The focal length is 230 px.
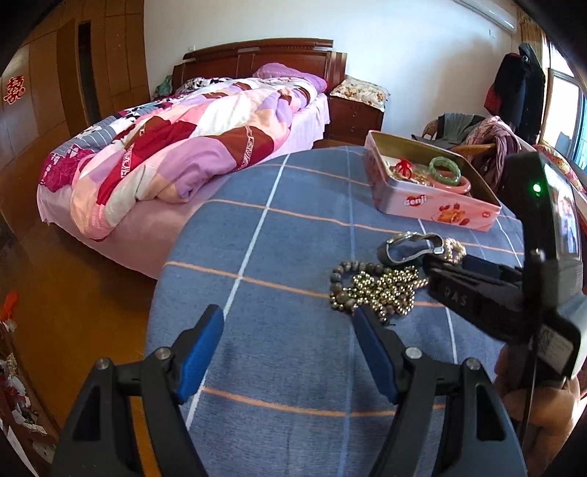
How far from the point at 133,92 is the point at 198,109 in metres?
2.765

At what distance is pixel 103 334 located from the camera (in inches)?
27.58

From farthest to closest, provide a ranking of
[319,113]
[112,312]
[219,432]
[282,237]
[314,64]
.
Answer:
[314,64]
[319,113]
[112,312]
[282,237]
[219,432]

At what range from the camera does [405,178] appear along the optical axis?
260 millimetres

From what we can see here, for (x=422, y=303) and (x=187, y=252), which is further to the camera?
(x=187, y=252)

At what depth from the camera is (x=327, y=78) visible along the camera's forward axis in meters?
1.628

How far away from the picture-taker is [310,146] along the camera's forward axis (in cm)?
133.8

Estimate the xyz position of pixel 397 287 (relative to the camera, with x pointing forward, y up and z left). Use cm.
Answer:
(16.6, -3.1, -9.1)

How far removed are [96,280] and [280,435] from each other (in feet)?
4.131

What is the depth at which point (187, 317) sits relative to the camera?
5.67 inches

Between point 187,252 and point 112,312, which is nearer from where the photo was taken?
point 187,252

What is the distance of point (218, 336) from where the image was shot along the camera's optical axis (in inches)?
4.13

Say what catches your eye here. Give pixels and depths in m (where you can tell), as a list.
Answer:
- pink tin box (436, 205): 0.222 m
- gold bead chain (385, 290)
- dark bead bracelet (339, 290)
- patchwork quilt (176, 146): 0.477 m
- silver band (407, 246)
- wooden nightstand (354, 113): 1.701 m

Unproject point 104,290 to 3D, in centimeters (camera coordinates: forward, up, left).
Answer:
(83.2, -20.4, 90.9)

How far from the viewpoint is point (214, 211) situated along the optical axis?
225mm

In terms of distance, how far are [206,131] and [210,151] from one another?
265 mm

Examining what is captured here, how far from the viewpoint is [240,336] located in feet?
0.458

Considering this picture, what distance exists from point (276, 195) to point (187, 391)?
218 mm
